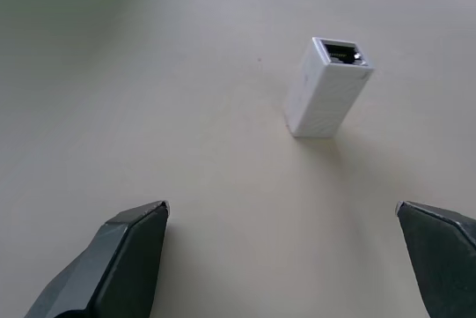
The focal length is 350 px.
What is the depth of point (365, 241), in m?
0.114
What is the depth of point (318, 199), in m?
0.121
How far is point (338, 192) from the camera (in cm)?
12.6
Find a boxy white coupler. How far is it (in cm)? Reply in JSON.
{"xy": [335, 70], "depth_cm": 11.2}
